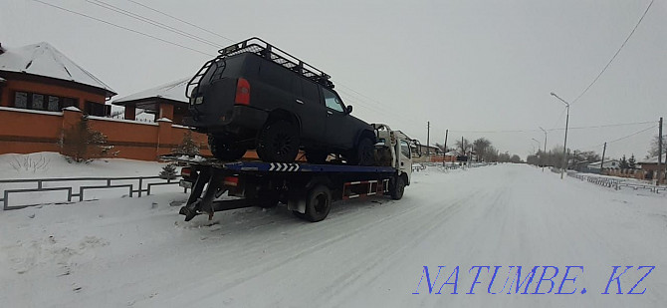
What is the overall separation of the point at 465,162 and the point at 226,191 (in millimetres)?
60269

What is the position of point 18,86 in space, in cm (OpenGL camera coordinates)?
(-1615, 347, -1562)

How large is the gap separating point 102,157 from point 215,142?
344 inches

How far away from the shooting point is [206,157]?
6.21 meters

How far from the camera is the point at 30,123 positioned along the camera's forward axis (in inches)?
420

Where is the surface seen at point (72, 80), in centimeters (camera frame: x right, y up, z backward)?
(-1402, 395, -1634)

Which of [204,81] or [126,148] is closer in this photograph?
[204,81]

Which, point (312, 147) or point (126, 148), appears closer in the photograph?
point (312, 147)

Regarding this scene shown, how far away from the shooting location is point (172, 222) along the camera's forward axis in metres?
5.58

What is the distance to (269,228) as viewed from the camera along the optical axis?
18.9 feet

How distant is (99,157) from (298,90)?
10.2 m

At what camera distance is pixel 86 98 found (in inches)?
686

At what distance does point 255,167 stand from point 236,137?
3.38 ft

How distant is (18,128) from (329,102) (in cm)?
1136

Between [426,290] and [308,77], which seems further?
[308,77]

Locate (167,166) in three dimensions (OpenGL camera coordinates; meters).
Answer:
(-4.78, -0.37, -8.78)

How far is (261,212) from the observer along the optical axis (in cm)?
690

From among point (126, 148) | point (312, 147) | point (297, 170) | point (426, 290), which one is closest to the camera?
point (426, 290)

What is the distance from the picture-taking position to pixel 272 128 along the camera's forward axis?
5320 millimetres

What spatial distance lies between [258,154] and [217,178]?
78cm

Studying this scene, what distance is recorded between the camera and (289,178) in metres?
6.17

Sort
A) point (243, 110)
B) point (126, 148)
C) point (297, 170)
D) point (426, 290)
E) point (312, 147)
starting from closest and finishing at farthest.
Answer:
1. point (426, 290)
2. point (243, 110)
3. point (297, 170)
4. point (312, 147)
5. point (126, 148)

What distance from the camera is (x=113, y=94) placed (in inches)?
766
